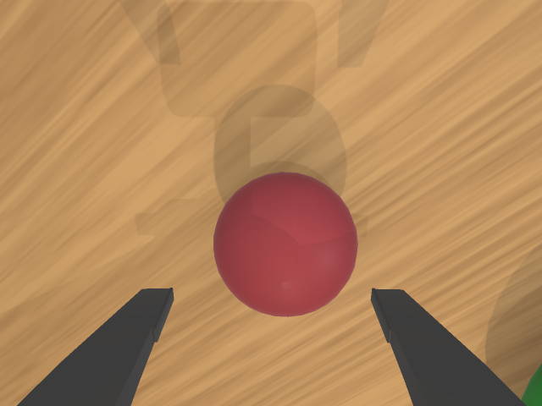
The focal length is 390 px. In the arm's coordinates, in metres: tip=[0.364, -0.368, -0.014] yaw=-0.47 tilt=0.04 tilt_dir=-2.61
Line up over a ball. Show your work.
Ball: pixel (285, 244)
Going straight down, the gripper lands at: (273, 259)
Error right in the picture ≈ 0.004 m
Error up in the picture ≈ 0.005 m
Picture right, in the arm's axes = (cos(yaw), sin(yaw)) = (cos(-0.47), sin(-0.47)) = (0.892, -0.453)
Picture up, in the arm's axes = (-sin(yaw), cos(yaw)) = (0.453, 0.892)
Move = error right × picture right + error up × picture up = 0.004 × (0.892, -0.453) + 0.005 × (0.453, 0.892) = (0.006, 0.003) m
New position = tip + move = (0.364, -0.368) + (0.006, 0.003) = (0.370, -0.365) m
Distance to move = √(0.006² + 0.003²) = 0.007 m
Lined up before moving (within 0.02 m)? 0.007 < 0.02, so yes
